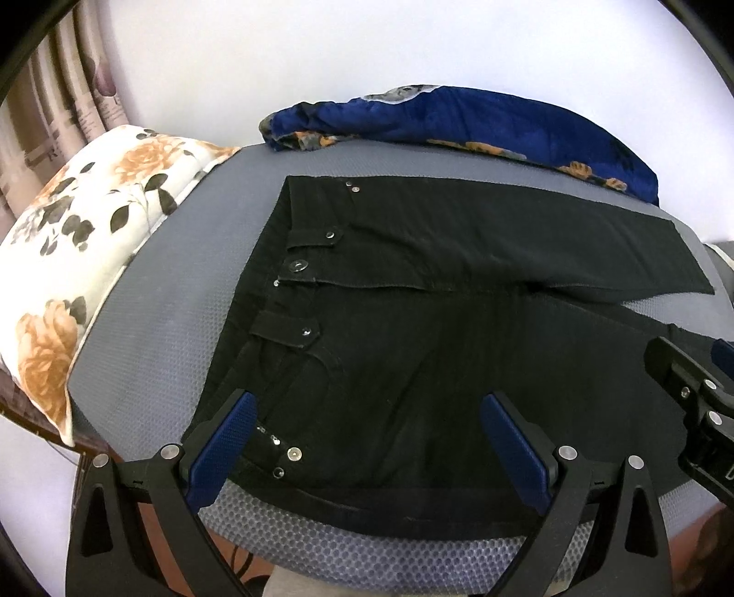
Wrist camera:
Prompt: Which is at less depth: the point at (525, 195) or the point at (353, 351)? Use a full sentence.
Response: Comparing the point at (525, 195) with the point at (353, 351), the nearer to the camera is the point at (353, 351).

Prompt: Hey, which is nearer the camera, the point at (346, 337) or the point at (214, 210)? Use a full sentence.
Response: In the depth comparison of the point at (346, 337) and the point at (214, 210), the closer one is the point at (346, 337).

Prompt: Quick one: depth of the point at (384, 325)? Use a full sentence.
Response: The camera depth at the point at (384, 325) is 8.9 inches.

